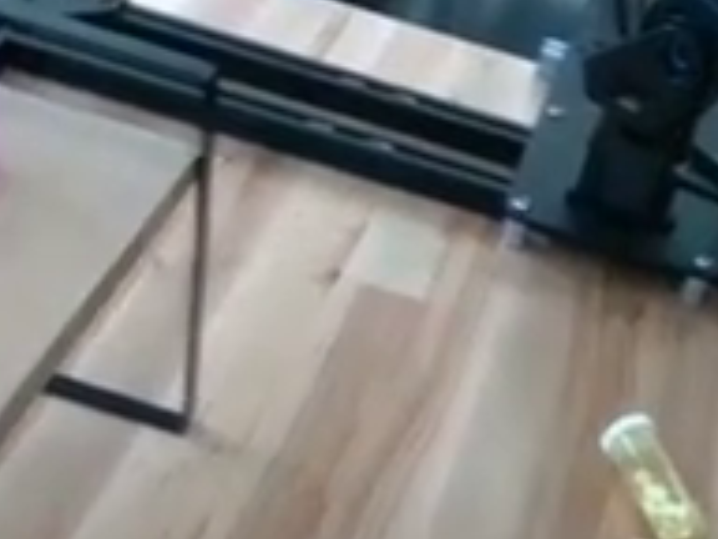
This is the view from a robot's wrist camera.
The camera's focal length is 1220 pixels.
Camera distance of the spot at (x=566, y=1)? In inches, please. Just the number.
106.0
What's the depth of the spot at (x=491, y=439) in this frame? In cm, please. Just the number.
56.5
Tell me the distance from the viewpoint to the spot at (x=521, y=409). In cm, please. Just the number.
58.0
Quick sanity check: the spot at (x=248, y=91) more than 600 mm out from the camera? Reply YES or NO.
YES
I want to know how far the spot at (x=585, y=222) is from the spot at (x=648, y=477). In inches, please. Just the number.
6.9
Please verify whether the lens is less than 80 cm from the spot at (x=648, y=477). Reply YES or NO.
YES
